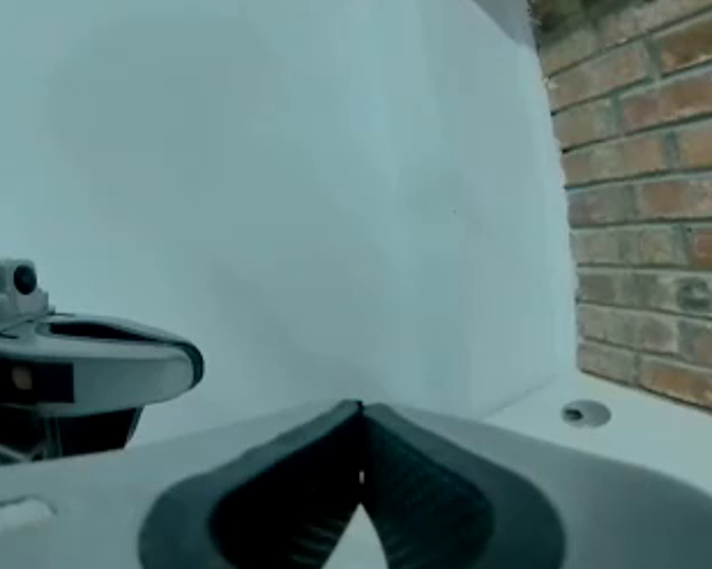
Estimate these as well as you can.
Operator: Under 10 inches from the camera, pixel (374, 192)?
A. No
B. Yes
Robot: A
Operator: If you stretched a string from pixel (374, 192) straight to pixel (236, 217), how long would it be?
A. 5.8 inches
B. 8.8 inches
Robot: B
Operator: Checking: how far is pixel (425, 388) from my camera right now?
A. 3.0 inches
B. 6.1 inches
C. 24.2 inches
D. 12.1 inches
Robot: C
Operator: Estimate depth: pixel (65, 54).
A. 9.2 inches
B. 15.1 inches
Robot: B
